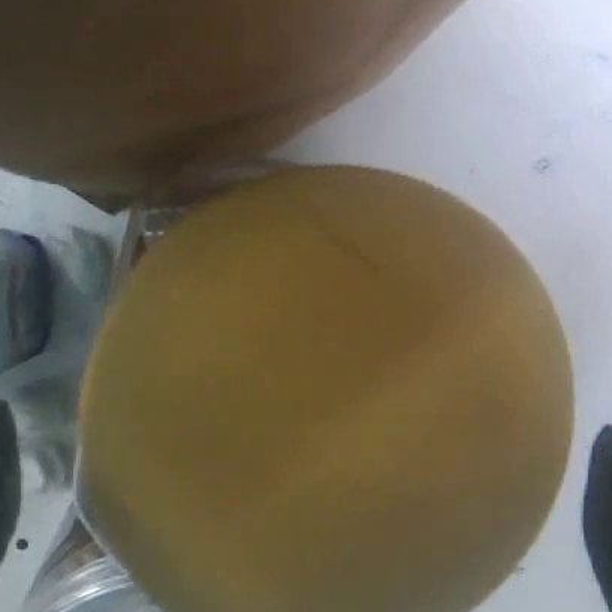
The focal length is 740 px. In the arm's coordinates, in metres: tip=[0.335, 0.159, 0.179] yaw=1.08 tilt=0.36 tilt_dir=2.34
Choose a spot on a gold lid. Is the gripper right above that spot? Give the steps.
Gold lid: pixel (328, 334)
Going straight down, the gripper lands at: (300, 452)
Gap right in the image ≈ 0.004 m
Gap up in the image ≈ 0.020 m
Image right, in the arm's axes = (cos(yaw), sin(yaw)) = (cos(1.08), sin(1.08)) = (0.471, 0.882)
Image up, in the arm's axes = (-sin(yaw), cos(yaw)) = (-0.882, 0.471)
Move = gap right * image right + gap up * image up = 0.004 * (0.471, 0.882) + 0.020 * (-0.882, 0.471) = (-0.016, 0.013) m
New position = tip + move = (0.335, 0.159) + (-0.016, 0.013) = (0.319, 0.172) m
Length of the move = sqrt((-0.016)^2 + 0.013^2) = 0.021 m
Lined up (within 0.02 m)? 0.021 >= 0.02, so no
